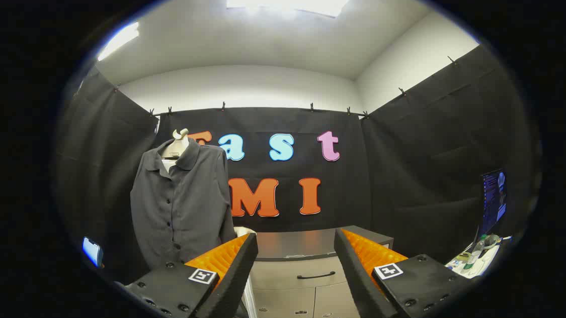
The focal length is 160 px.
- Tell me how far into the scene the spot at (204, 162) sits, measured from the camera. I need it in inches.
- roughly 23.9 inches
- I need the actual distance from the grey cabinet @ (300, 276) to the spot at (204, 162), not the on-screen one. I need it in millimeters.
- roughly 592 millimeters
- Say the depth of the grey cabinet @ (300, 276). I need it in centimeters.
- roughly 39.9 centimeters
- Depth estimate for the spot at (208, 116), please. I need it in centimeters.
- roughly 147.8 centimeters
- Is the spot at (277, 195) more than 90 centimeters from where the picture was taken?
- yes
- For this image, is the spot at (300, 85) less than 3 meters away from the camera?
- yes
